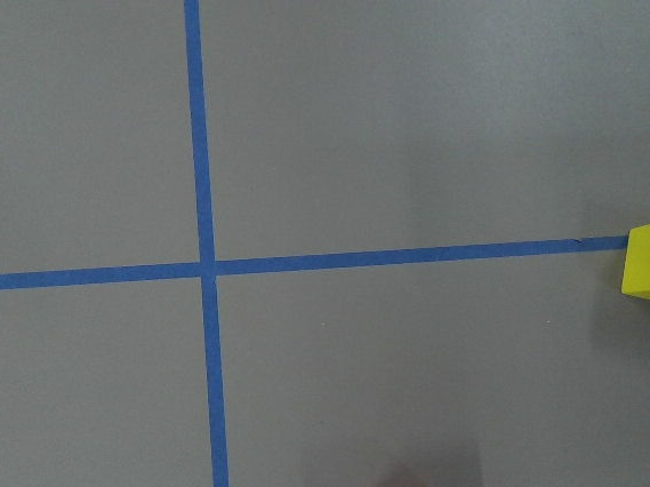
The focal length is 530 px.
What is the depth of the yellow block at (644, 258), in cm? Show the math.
True size ≈ 5.1 cm
Edge pixels: (644, 225), (644, 297)
Size in pixels = 297 - 225 = 72 px
Depth = focal length × true size / size in pixels = 530 × 5.1 / 72 = 37.5 cm
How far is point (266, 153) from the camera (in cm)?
36.5
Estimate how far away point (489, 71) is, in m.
0.388
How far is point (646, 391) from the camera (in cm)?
38.3
